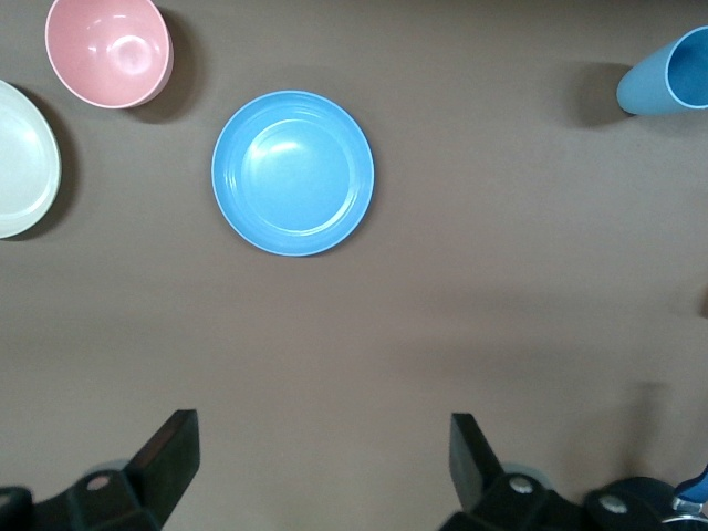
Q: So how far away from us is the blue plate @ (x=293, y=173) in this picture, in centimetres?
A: approximately 53.8 centimetres
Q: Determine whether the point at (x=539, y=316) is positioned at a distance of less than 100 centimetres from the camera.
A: yes
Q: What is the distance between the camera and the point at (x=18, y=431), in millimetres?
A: approximately 606 millimetres
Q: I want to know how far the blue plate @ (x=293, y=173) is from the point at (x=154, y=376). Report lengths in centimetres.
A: approximately 34.2 centimetres
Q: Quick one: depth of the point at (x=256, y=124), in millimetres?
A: approximately 525 millimetres
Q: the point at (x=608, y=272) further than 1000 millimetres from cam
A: no
